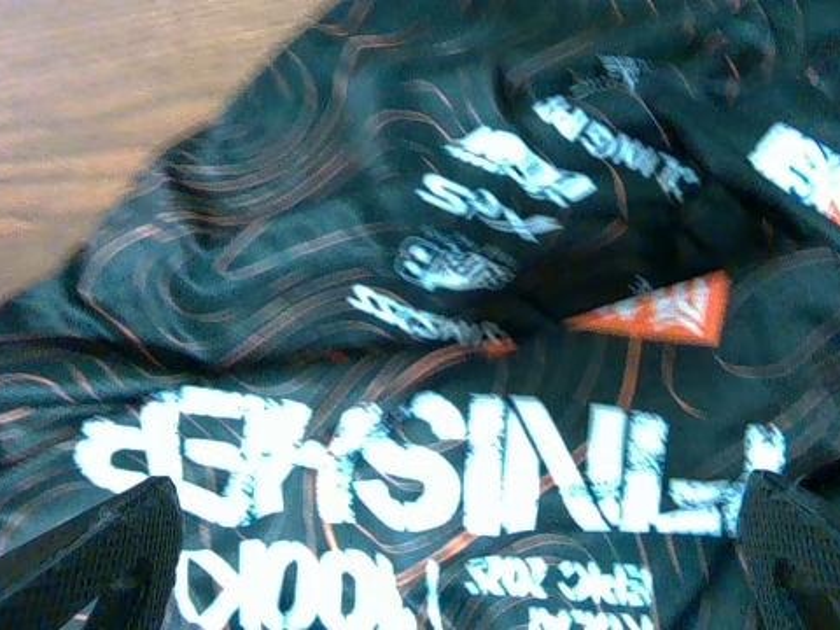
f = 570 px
Input: How distant is the logo seen at 492,149 from the gripper fingertips in millimetres? A rough figure will do.
Output: 196 mm
Input: The black garment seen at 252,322 — left of the gripper or not? Return a boolean.
Output: True
Input: How far forward, along the gripper's axis, is the black garment from the tips of the jaws in millimetres? A rough figure will do.
Output: 153 mm
